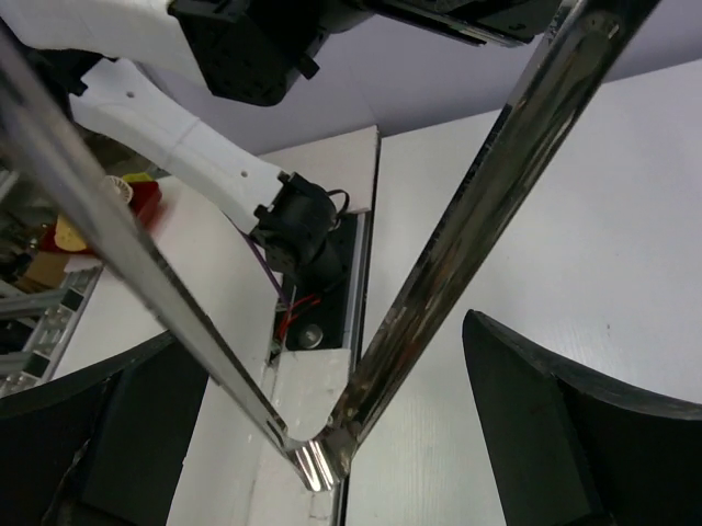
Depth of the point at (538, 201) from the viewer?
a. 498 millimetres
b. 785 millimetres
a
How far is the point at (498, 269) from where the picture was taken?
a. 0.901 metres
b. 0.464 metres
b
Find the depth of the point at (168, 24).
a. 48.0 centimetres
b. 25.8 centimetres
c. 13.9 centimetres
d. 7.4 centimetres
b
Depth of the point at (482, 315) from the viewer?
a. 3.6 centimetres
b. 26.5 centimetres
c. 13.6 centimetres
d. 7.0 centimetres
c
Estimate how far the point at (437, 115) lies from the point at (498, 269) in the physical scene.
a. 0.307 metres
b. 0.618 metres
a
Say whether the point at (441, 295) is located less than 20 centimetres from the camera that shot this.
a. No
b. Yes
b
